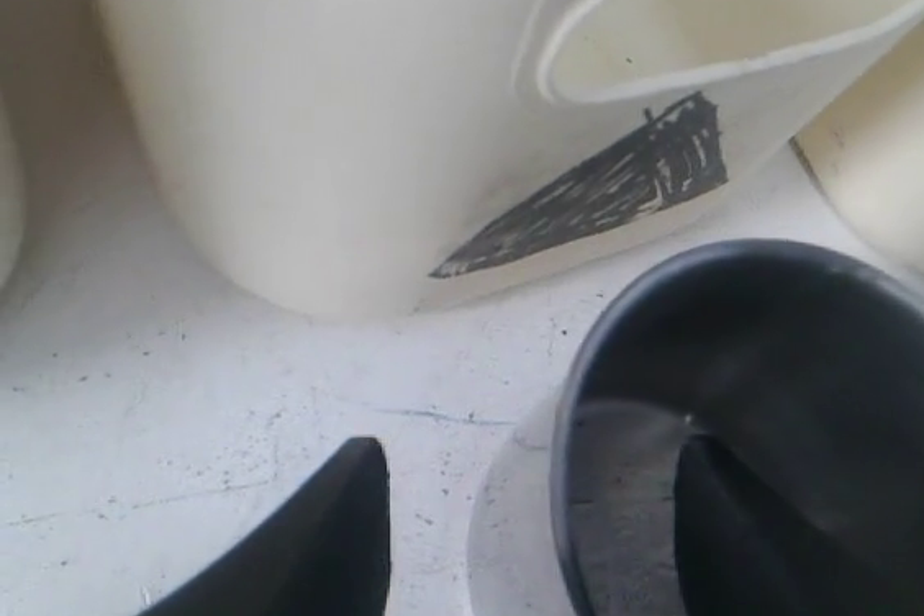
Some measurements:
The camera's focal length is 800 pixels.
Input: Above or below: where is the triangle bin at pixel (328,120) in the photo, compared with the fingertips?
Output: In the photo, the triangle bin at pixel (328,120) is above the fingertips.
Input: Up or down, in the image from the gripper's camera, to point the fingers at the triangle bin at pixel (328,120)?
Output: Move the hand up.
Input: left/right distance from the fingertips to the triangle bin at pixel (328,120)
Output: For the triangle bin at pixel (328,120): 2.8 cm left.
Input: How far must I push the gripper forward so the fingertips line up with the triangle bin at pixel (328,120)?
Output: About 0.9 cm.
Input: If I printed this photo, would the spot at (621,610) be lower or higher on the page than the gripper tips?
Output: In the photo, the spot at (621,610) appears lower than the gripper tips.
